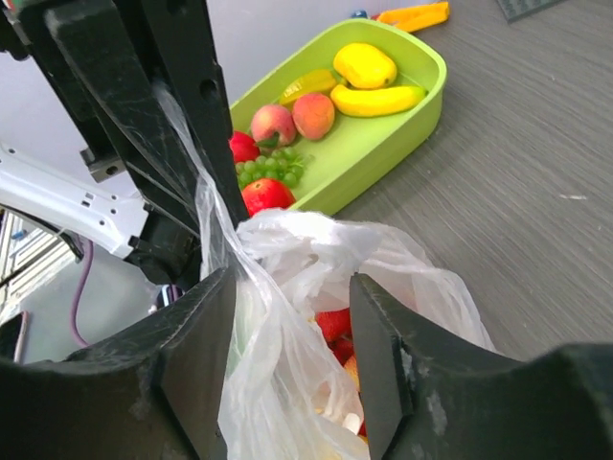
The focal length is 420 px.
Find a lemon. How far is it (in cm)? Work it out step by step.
Position in the image: (365, 63)
Edge pixels: (348, 83), (381, 51)
Span in pixels = sqrt((381 - 348)^2 + (83 - 51)^2) = 46 px
Real span: about 6.5 cm
Depth = focal length * real span / span in pixels = 420 * 6.5 / 46 = 59.3 cm
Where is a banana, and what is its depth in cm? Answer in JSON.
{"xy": [375, 99], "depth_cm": 59.1}
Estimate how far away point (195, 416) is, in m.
0.093
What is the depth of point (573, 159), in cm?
44.3
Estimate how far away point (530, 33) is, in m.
0.561
